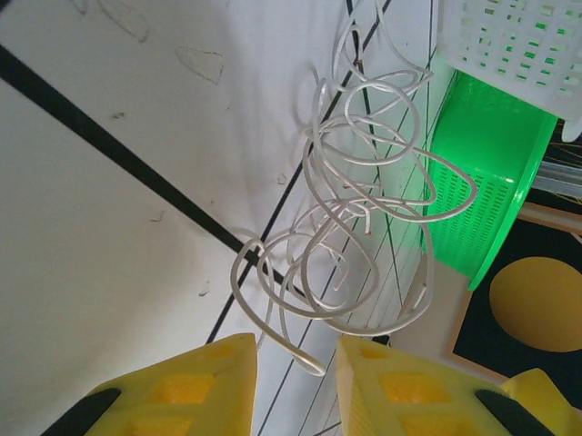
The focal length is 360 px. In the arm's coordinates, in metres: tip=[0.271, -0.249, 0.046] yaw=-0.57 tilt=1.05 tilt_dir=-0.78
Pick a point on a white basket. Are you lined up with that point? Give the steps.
White basket: pixel (520, 45)
Where the gripper would land, going straight down: (191, 296)
Offset right in the image ≈ 0.230 m
Offset up in the image ≈ 0.037 m
Image right, in the arm's axes = (cos(yaw), sin(yaw)) = (cos(-0.57), sin(-0.57)) = (0.842, -0.540)
Image up, in the arm's axes = (-sin(yaw), cos(yaw)) = (0.540, 0.842)
Move = offset right × image right + offset up × image up = 0.230 × (0.842, -0.540) + 0.037 × (0.540, 0.842) = (0.214, -0.093) m
New position = tip + move = (0.271, -0.249) + (0.214, -0.093) = (0.485, -0.342) m
Distance to move = √(0.214² + (-0.093)²) = 0.233 m
Lined up (within 0.02 m)? 0.233 ≥ 0.02, so no
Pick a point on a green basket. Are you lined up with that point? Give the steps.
Green basket: pixel (494, 135)
Where the gripper would land, going straight down: (191, 296)
Offset right in the image ≈ 0.324 m
Offset up in the image ≈ -0.056 m, after correcting for the viewing angle (in raw pixels, the point is above the landing spot)
Image right, in the arm's axes = (cos(yaw), sin(yaw)) = (cos(-0.57), sin(-0.57)) = (0.842, -0.540)
Image up, in the arm's axes = (-sin(yaw), cos(yaw)) = (0.540, 0.842)
Move = offset right × image right + offset up × image up = 0.324 × (0.842, -0.540) + (-0.056) × (0.540, 0.842) = (0.243, -0.222) m
New position = tip + move = (0.271, -0.249) + (0.243, -0.222) = (0.514, -0.471) m
Distance to move = √(0.243² + (-0.222)²) = 0.329 m
Lined up (within 0.02 m)? 0.329 ≥ 0.02, so no
